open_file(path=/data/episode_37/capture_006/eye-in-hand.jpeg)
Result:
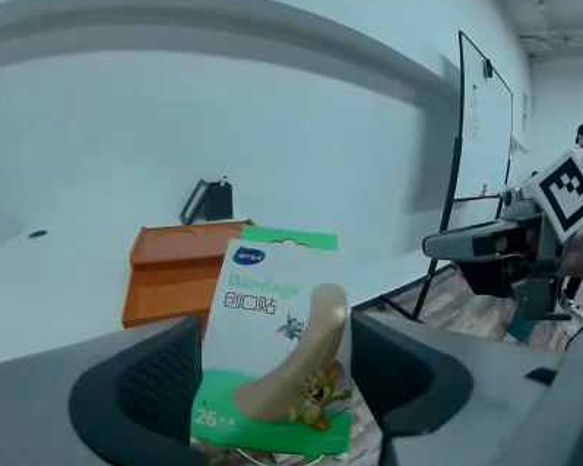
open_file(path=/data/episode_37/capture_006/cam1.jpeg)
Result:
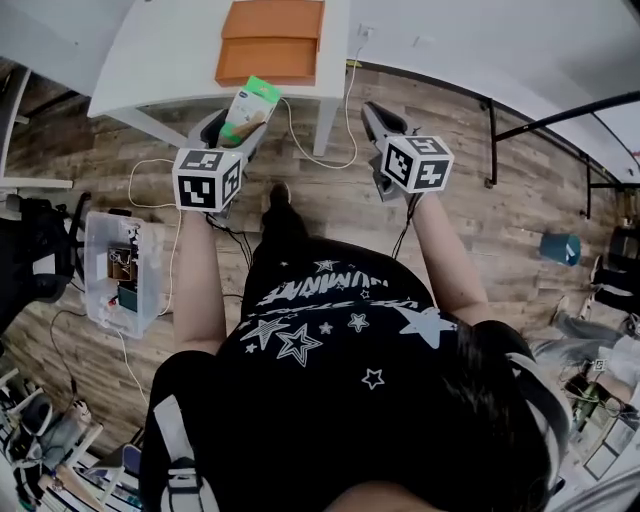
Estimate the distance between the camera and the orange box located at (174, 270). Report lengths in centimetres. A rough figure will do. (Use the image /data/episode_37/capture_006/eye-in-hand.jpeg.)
38 centimeters
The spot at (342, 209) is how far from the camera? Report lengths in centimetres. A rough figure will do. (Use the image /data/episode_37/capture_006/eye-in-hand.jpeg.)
120 centimeters
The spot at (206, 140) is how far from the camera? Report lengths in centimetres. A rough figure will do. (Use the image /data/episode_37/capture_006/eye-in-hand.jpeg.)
77 centimeters
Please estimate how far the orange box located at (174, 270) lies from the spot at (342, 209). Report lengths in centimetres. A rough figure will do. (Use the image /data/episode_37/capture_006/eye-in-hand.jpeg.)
97 centimeters
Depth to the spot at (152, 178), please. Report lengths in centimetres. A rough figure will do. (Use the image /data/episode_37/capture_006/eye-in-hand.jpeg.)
73 centimeters
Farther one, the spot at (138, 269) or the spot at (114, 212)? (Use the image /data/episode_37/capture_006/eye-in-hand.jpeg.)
The spot at (114, 212)
